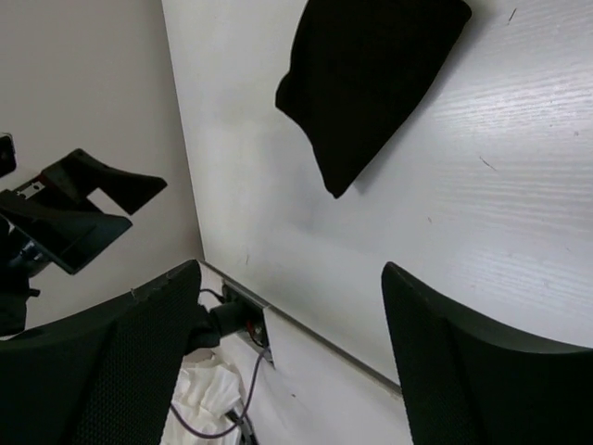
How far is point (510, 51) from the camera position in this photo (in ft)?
0.77

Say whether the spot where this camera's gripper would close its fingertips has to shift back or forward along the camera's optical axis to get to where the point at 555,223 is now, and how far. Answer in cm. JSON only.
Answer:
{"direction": "forward", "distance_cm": 8.7}

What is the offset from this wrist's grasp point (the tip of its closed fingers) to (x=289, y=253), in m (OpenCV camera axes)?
(-0.017, 0.031, 0.396)

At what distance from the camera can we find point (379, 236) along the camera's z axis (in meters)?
0.38

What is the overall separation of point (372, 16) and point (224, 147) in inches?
16.39

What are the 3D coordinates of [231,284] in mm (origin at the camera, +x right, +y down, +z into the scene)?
(-156, 137, 773)

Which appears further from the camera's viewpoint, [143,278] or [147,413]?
[143,278]

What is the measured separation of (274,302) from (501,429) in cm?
58.2

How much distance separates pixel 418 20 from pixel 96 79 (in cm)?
77.5

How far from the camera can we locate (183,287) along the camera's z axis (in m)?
0.13

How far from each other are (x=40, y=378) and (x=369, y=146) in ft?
1.02

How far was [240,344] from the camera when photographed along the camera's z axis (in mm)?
810

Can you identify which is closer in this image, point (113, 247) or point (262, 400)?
point (262, 400)

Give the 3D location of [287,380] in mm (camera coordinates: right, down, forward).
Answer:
(-30, 284, 639)

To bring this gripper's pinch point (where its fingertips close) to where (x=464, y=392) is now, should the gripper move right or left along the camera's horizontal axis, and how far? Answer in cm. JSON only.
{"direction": "right", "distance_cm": 3.8}

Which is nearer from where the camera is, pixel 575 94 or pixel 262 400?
pixel 575 94

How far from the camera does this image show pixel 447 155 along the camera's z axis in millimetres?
291

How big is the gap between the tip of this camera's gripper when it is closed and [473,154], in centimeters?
19.4

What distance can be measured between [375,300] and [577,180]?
9.21 inches

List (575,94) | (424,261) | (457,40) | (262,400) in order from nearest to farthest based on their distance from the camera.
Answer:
(575,94) → (457,40) → (424,261) → (262,400)

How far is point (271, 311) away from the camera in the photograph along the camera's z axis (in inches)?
24.66

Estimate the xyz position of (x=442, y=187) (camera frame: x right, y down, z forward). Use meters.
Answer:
(0.114, -0.027, 0.301)

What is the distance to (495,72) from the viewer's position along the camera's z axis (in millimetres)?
246

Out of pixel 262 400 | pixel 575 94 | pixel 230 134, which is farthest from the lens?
pixel 262 400

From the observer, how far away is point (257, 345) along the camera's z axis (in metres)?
0.72

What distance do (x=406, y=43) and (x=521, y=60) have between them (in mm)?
86

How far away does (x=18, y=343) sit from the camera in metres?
0.07
